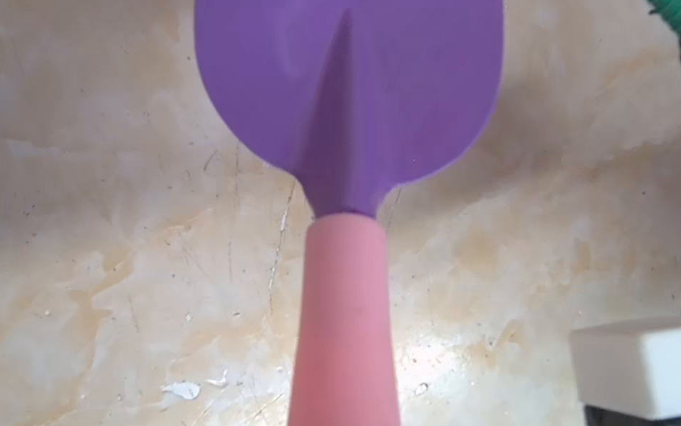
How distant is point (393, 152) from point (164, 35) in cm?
15.8

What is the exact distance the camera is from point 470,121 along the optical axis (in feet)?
0.391

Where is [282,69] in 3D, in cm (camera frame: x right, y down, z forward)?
(-1.4, -3.2, 12.1)

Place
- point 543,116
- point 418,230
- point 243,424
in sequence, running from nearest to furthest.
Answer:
point 243,424 → point 418,230 → point 543,116

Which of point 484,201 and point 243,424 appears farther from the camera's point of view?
point 484,201

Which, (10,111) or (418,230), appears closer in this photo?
(10,111)

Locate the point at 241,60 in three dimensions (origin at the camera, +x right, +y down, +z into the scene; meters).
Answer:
(-0.024, -0.034, 0.120)

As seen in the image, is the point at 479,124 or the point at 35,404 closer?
the point at 479,124

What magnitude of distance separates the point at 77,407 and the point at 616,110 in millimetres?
335

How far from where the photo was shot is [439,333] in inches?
10.60

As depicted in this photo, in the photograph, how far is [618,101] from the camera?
0.305 m

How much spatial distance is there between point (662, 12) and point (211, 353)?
21.9 centimetres

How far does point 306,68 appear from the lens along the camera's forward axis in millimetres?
122

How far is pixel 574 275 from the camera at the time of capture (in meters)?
0.296

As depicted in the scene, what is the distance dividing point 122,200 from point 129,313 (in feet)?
0.161

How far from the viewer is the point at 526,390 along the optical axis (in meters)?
0.286

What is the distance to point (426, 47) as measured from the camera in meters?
0.122

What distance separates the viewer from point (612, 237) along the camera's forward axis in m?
0.304

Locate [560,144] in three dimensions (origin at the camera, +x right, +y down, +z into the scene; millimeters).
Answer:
(131, -37, 293)

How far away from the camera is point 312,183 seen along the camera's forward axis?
0.114 metres

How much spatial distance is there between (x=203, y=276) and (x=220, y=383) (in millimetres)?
50

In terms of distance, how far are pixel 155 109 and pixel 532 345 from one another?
24.1cm

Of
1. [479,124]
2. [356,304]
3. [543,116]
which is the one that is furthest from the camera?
[543,116]
